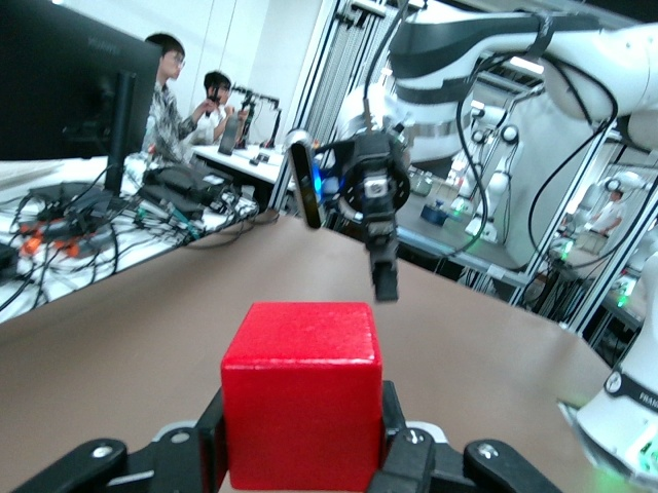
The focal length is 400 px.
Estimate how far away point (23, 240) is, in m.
0.70
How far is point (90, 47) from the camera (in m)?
0.88
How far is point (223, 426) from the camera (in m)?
0.14
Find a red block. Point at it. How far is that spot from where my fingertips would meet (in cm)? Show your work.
Where the fingertips would meet: at (307, 401), depth ≈ 16.4 cm
Red block: at (302, 362), depth ≈ 12.3 cm
Forward = object depth - fingertip depth = 12.3 - 16.4 = -4.1 cm
Right of the fingertips ≈ 0.1 cm
Down from the fingertips ≈ -2.8 cm
Distance = √(forward² + right² + down²) = √((-4.1)² + 0.1² + (-2.8)²) = 5.0 cm
